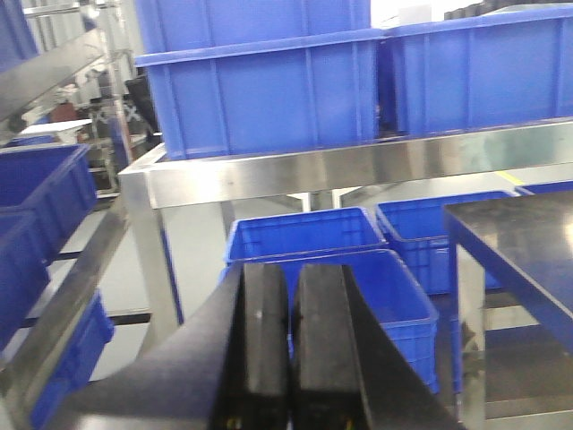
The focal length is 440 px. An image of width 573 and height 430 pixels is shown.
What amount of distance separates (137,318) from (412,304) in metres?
0.869

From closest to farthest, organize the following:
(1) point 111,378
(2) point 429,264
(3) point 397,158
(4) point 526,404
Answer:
(1) point 111,378 < (3) point 397,158 < (4) point 526,404 < (2) point 429,264

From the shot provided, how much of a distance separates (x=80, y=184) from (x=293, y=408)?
1243mm

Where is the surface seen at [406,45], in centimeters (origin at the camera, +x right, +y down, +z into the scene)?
(18.6, -21.5, 64.0)

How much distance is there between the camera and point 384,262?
3.564 ft

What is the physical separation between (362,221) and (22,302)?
0.935 m

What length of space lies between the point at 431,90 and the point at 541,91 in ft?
0.540

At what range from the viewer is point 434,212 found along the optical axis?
135.6cm

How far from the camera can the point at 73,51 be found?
1029 millimetres

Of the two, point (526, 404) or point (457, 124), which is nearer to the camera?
point (457, 124)

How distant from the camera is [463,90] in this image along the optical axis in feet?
2.169

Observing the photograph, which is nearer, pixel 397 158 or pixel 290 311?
pixel 290 311

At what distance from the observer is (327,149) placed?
0.622 meters

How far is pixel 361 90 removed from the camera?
0.641 m

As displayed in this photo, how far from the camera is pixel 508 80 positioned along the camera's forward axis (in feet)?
2.164

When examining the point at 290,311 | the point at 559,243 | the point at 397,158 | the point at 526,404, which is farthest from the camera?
the point at 526,404

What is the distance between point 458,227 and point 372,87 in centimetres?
22.9

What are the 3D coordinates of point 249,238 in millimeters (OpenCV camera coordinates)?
(-89, 139, 1404)

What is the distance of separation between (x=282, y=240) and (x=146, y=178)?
83.5 centimetres

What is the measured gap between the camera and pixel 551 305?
1.295 feet

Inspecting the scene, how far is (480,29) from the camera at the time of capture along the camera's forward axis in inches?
25.09

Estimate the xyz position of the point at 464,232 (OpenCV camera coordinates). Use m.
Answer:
(0.241, 0.048, 0.574)

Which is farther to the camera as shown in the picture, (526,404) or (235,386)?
(526,404)
